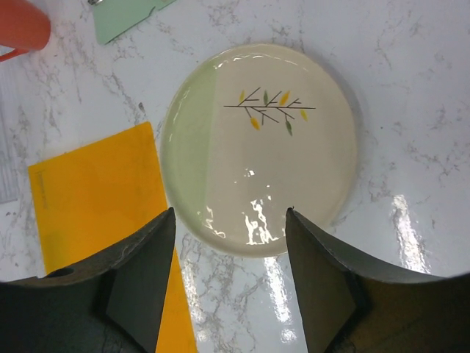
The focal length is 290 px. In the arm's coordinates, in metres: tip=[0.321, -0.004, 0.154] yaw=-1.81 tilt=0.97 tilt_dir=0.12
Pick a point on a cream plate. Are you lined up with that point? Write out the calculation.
Cream plate: pixel (258, 143)
Where the gripper would land if lowered vertically: (297, 201)
Gap right in the image ≈ -0.038 m
Gap up in the image ≈ 0.059 m
Image right, in the arm's axes = (cos(yaw), sin(yaw)) = (cos(-1.81), sin(-1.81)) = (-0.237, -0.972)
Image up, in the arm's axes = (-sin(yaw), cos(yaw)) = (0.972, -0.237)
Move = gap right × image right + gap up × image up = -0.038 × (-0.237, -0.972) + 0.059 × (0.972, -0.237) = (0.066, 0.023) m
Target = tip + move = (0.321, -0.004) + (0.066, 0.023) = (0.387, 0.019) m
Length of the move = √(0.066² + 0.023²) = 0.070 m
Lined up (within 0.02 m)? 0.070 ≥ 0.02, so no
